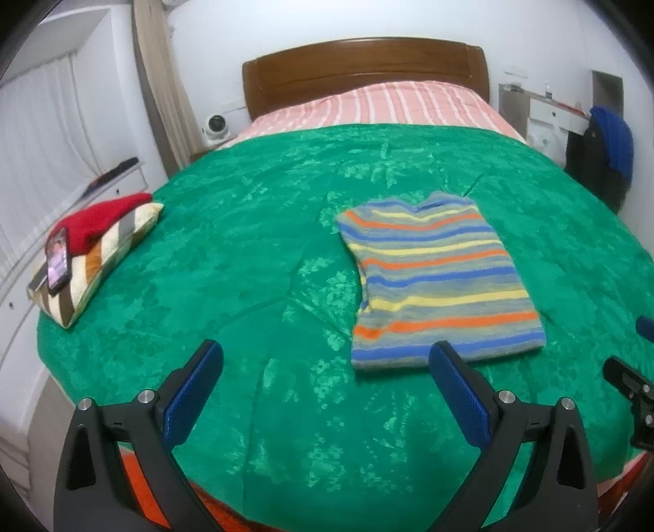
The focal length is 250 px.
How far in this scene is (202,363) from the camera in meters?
0.083

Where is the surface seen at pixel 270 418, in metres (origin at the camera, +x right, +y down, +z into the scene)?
(-0.044, 0.117, 0.169)

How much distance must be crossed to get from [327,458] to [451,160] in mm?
645

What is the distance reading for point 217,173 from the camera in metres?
0.686

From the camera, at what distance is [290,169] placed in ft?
1.893

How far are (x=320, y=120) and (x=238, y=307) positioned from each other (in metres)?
1.262

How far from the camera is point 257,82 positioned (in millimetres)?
1456

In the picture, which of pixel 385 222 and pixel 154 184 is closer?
pixel 385 222

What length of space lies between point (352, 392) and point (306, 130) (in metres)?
1.094

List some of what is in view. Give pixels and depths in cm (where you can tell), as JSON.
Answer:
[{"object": "striped sweater", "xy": [437, 282], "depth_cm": 21.0}, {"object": "red cloth", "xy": [101, 221]}, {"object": "green bed cover", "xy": [253, 253], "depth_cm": 33.0}, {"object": "phone", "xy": [57, 262]}, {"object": "striped pillow", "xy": [101, 262]}]

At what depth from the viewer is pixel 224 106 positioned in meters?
1.693

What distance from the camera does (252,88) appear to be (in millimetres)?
1491

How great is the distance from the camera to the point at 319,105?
1.400m

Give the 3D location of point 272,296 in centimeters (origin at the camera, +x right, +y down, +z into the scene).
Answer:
(-5.9, 2.9, 26.5)

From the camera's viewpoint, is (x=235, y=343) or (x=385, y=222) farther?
(x=385, y=222)

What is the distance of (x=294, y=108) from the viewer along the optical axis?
1.454m

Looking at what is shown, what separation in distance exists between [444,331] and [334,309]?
107 mm

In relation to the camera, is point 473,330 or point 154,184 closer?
point 473,330
